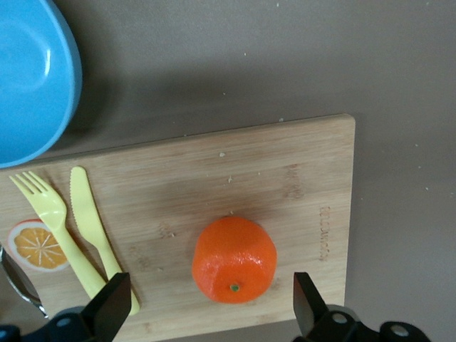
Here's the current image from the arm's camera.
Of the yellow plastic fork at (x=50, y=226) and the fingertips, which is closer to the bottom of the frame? the fingertips
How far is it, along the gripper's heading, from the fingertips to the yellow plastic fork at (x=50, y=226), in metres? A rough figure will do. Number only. 0.07
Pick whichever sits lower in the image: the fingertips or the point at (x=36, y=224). the fingertips
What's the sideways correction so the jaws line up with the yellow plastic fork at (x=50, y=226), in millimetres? left 146
